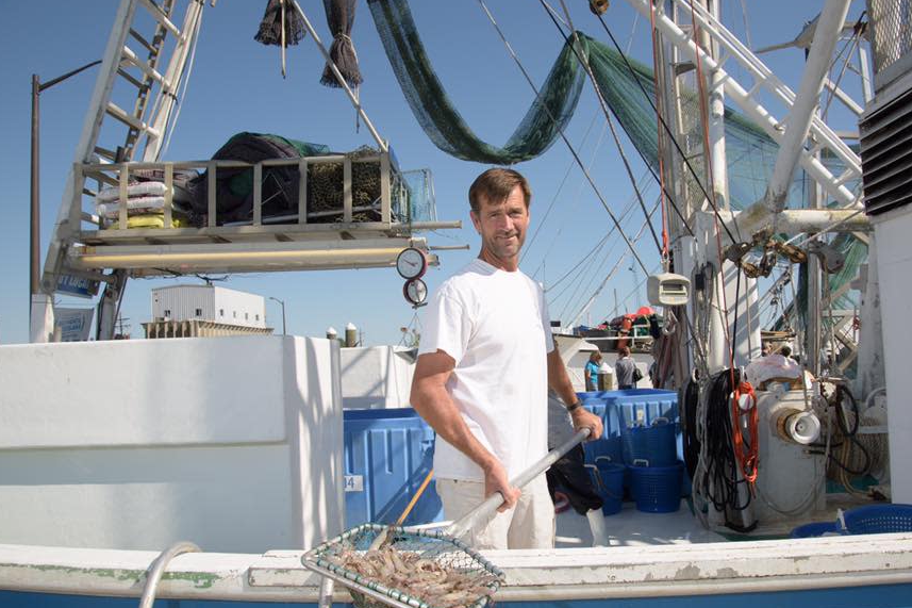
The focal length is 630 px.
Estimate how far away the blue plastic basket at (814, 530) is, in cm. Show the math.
Endpoints: (790, 534), (841, 529)
Real size ≈ 24.8 cm
Size in pixels = √((841 − 790)² + (534 − 529)²) = 51 px
Depth = focal length × real size / size in pixels = 630 × 24.8 / 51 = 306.4 cm
